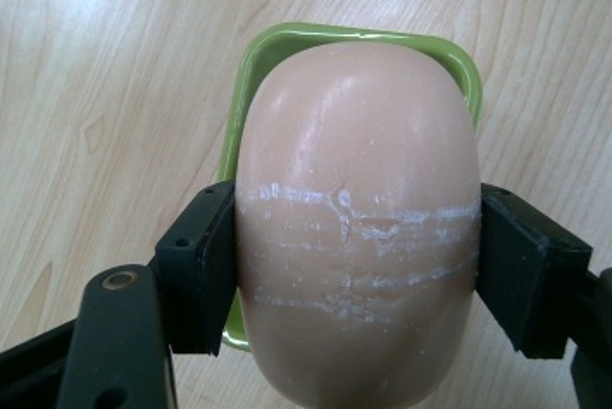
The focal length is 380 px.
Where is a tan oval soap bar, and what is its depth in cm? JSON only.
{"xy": [357, 188], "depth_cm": 6.7}
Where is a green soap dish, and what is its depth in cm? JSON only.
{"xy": [285, 40], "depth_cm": 14.7}
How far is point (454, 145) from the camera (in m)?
0.07
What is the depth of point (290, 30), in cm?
14.6
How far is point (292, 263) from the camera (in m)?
0.07
